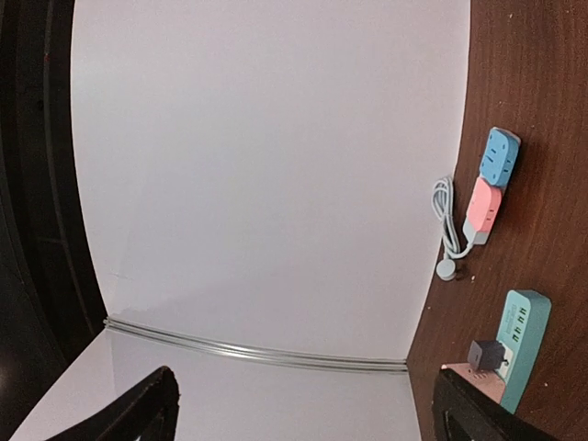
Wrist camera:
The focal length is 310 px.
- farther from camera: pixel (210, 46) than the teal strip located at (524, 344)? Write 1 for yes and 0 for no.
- 1
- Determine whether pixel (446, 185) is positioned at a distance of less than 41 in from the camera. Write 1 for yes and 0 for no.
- 1
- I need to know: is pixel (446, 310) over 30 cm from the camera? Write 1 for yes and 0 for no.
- 1
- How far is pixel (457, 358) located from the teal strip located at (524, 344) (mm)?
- 221 mm
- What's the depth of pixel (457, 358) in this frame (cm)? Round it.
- 45 cm
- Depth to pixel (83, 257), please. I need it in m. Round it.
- 2.04 m
